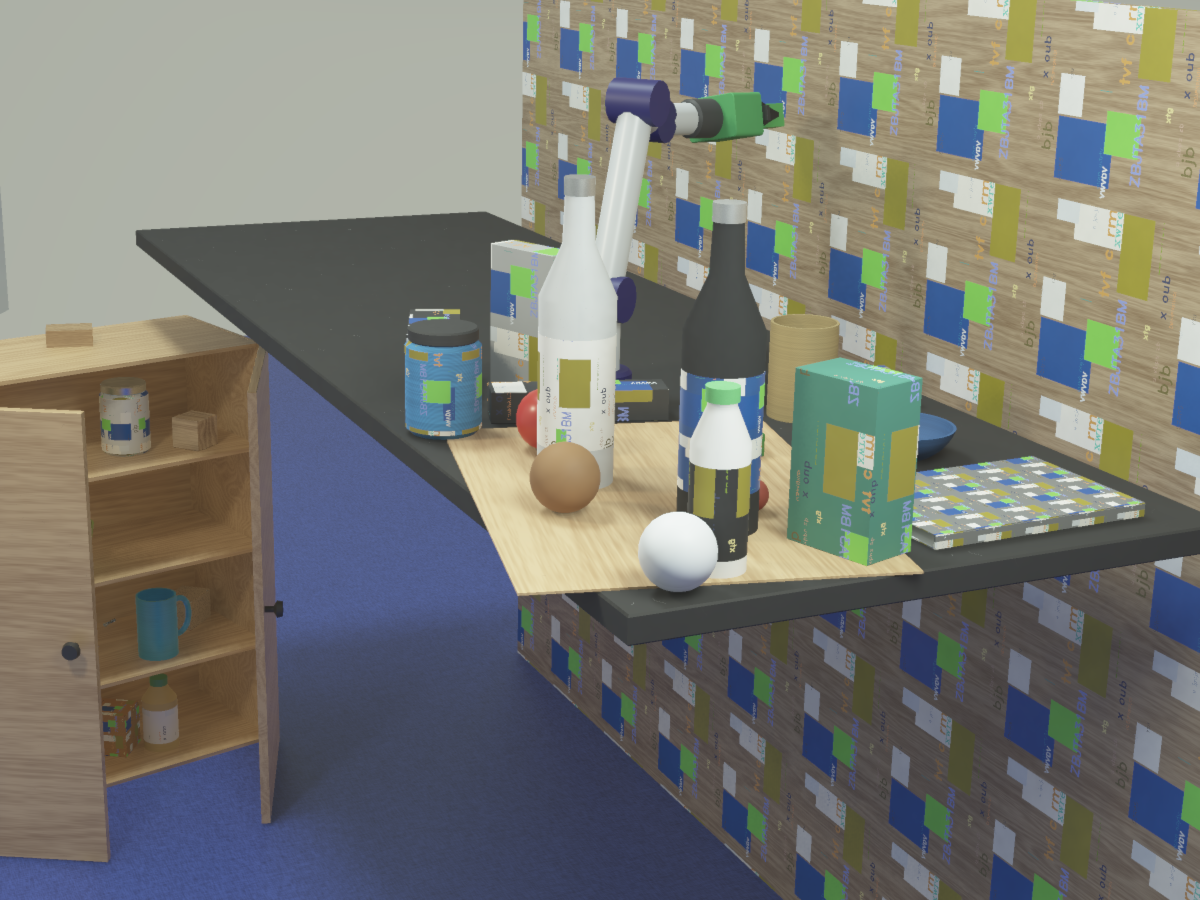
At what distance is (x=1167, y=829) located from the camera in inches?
79.83

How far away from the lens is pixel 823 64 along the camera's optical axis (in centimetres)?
249.4

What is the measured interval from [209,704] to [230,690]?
0.062 meters

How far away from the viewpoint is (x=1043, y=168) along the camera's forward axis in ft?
6.901

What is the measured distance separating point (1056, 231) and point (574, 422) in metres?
0.638

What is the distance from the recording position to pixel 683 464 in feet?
5.603

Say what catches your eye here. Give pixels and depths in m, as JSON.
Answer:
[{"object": "bottle", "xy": [722, 476], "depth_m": 1.583}, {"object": "ball", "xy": [677, 552], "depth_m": 1.539}]

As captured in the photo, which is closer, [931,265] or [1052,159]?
[1052,159]

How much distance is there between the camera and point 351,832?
3.006m

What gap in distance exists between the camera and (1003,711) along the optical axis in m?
2.276

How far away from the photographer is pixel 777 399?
2101mm

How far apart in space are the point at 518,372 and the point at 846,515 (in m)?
0.625

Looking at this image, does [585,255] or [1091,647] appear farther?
[1091,647]

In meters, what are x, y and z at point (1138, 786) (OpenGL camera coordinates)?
(0.590, -0.369, -2.064)

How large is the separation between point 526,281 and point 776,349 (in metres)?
0.294

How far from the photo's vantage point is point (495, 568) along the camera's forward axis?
4.191 meters

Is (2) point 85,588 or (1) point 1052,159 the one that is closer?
(1) point 1052,159

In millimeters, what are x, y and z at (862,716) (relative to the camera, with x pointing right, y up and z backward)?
(358, -364, -2573)
